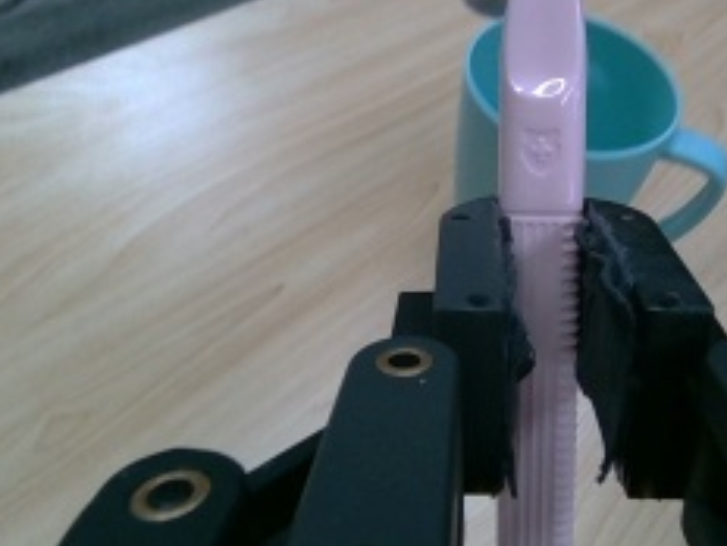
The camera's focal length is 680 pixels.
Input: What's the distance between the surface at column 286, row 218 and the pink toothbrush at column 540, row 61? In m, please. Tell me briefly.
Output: Just about 0.265 m.
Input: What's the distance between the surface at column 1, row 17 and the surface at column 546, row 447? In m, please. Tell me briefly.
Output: Just about 1.620 m.
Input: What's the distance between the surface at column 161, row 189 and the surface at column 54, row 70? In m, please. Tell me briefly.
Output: Just about 1.169 m.
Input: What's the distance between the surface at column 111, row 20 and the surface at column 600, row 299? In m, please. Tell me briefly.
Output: Just about 1.557 m.
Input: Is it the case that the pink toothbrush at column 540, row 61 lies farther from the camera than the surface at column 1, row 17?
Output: No
